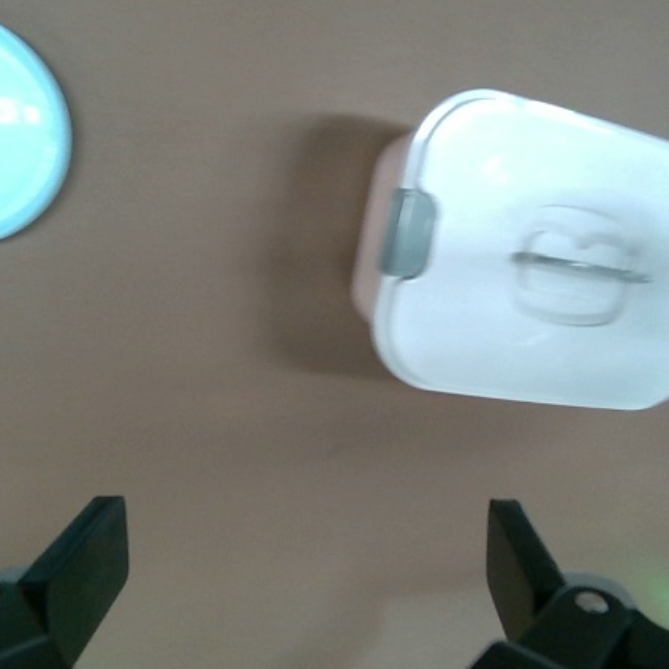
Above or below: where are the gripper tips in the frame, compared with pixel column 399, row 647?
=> Above.
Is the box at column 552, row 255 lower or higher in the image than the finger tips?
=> Higher.
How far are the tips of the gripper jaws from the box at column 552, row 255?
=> 0.398 meters.
